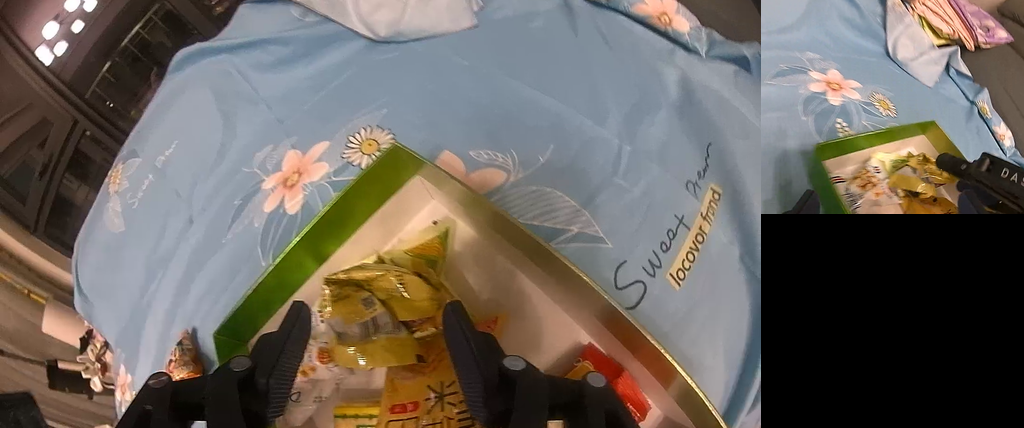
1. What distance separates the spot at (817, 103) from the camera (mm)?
313 mm
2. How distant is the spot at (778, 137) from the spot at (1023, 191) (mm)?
284 mm
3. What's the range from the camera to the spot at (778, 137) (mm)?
230 mm
